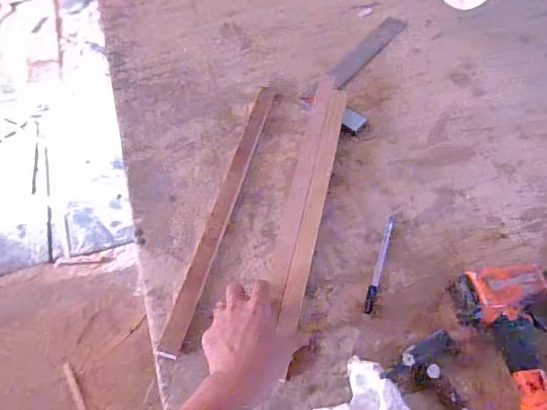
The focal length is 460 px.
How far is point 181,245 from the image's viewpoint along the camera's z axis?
0.664 meters

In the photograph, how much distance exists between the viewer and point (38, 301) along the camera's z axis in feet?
4.775

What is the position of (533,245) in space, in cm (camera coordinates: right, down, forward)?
(36.7, 5.7, 65.2)

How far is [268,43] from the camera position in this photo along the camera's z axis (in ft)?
3.318

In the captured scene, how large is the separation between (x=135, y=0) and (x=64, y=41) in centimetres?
132.0

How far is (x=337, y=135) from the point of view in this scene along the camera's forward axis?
29.47 inches

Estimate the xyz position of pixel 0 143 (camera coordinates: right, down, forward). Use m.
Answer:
(-1.047, -0.236, 1.773)

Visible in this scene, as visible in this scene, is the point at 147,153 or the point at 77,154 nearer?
the point at 147,153

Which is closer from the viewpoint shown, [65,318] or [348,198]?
[348,198]

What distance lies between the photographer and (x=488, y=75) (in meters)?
0.876

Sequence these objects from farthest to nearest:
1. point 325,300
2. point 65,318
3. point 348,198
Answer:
point 65,318
point 348,198
point 325,300

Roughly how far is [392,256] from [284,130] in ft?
0.891

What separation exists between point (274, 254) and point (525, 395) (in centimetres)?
34.5

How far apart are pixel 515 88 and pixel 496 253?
379mm

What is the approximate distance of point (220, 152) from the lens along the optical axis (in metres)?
0.749

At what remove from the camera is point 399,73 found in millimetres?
870

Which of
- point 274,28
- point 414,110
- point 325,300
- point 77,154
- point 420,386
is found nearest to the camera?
point 420,386

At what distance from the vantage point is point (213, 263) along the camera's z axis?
0.645 m

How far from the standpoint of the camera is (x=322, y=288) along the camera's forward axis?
625mm

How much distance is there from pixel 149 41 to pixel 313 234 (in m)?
0.526

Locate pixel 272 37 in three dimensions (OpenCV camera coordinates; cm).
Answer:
(-0.3, -36.5, 101.0)

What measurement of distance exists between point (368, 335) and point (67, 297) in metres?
1.172

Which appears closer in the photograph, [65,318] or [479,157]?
[479,157]
